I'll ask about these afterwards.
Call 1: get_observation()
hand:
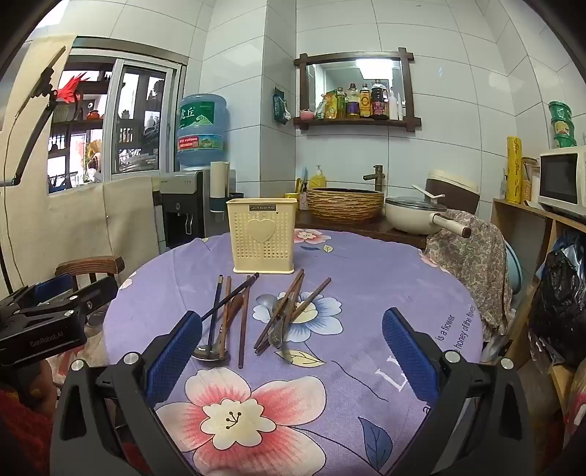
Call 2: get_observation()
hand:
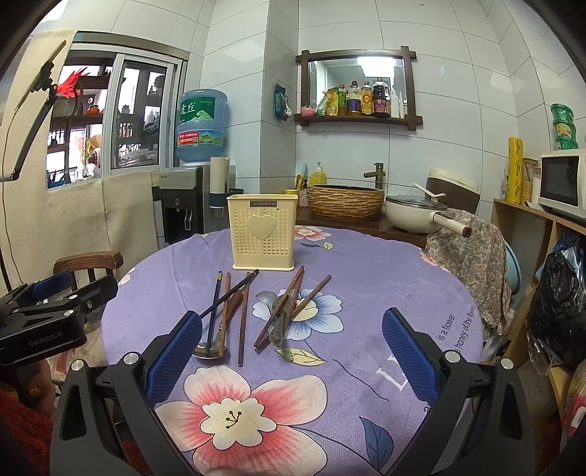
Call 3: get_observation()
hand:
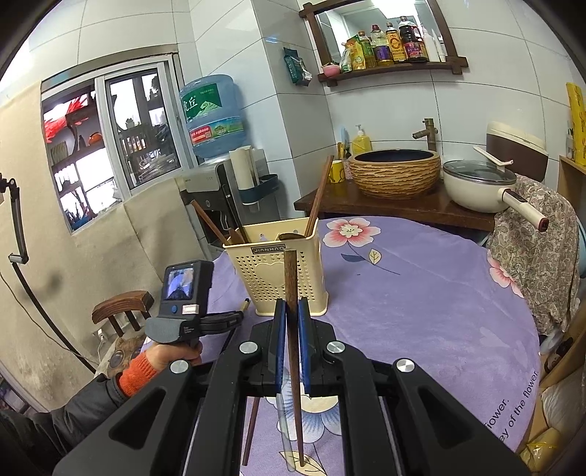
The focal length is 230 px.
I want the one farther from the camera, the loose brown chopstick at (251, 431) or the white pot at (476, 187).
white pot
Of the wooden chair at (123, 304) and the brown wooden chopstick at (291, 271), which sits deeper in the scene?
wooden chair
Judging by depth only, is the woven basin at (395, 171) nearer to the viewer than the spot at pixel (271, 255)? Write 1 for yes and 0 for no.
0
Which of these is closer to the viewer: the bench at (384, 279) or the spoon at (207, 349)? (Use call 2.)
spoon
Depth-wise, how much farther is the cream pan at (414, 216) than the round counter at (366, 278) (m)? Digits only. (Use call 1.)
0.317
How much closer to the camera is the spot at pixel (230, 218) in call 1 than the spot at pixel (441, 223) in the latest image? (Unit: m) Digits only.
0.159
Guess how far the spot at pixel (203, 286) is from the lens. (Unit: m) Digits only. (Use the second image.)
0.400
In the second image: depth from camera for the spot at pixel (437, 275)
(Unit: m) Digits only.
0.420
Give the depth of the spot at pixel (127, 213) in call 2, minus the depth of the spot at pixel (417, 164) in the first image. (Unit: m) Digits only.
-0.183
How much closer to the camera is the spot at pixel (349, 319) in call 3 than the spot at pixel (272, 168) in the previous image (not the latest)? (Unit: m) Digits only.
0.823
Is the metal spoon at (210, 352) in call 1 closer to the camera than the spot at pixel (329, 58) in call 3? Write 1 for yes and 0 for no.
1
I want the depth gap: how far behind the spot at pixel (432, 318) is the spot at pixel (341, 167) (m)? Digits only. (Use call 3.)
0.776
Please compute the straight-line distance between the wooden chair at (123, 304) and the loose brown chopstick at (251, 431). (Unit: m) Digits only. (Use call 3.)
0.559
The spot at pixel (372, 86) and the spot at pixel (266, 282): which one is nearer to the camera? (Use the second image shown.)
spot at pixel (266, 282)
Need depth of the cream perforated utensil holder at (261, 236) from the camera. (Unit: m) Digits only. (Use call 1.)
0.455
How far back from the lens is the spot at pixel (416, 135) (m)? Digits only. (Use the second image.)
1.032
